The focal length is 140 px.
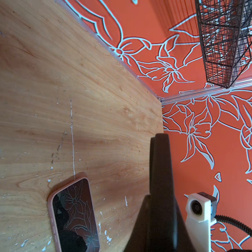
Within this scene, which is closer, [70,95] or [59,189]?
[59,189]

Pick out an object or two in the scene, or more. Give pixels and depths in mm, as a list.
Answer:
- pink-cased phone (73, 216): 280 mm

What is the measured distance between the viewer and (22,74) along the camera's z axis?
0.840ft

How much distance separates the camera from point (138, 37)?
0.441m

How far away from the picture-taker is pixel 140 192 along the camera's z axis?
0.491m

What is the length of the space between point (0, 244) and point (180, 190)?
729 millimetres

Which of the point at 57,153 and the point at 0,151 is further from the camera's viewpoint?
the point at 57,153

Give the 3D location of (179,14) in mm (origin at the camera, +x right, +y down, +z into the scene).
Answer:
(146, -285, 353)

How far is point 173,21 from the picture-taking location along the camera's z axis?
377 millimetres

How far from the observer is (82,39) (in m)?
0.367

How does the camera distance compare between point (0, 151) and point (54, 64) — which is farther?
point (54, 64)

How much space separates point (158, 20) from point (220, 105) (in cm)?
55.4

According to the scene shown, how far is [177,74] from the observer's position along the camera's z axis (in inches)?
24.18

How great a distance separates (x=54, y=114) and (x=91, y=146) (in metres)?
0.100

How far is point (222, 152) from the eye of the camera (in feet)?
2.138

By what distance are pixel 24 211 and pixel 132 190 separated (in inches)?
10.89

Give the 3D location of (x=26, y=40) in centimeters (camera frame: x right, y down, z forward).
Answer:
(-15.7, -13.1, 26.6)

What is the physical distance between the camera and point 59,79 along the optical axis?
305 millimetres
